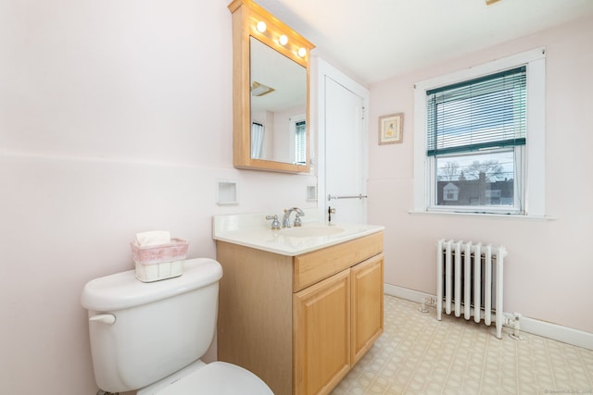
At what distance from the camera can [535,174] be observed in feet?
5.92

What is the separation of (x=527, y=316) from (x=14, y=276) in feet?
9.77

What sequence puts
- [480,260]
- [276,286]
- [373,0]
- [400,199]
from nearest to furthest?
[276,286]
[373,0]
[480,260]
[400,199]

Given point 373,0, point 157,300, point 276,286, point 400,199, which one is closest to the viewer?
point 157,300

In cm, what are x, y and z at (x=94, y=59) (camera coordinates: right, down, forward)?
(-81, -55, 96)

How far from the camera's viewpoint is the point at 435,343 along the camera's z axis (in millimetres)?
1723

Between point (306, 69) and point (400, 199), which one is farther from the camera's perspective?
point (400, 199)

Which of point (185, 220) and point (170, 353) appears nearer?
point (170, 353)

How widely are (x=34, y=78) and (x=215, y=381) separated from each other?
4.00 ft

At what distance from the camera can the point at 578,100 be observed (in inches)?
65.5

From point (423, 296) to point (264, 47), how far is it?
248 cm

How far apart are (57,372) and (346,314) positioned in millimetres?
1221

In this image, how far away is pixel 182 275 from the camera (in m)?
0.92

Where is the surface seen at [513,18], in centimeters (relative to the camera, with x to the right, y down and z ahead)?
(148, -123, 165)

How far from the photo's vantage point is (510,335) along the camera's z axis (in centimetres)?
182

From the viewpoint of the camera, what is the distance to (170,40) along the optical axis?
3.86 feet

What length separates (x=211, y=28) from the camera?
1.32 meters

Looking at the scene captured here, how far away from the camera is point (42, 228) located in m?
0.86

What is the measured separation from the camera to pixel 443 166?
2291mm

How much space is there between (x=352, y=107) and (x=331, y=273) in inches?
71.6

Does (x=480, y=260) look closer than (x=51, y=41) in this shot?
No

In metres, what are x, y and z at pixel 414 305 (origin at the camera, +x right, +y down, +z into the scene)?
(1.13, 1.03, 2.31)

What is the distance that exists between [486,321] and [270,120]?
217cm
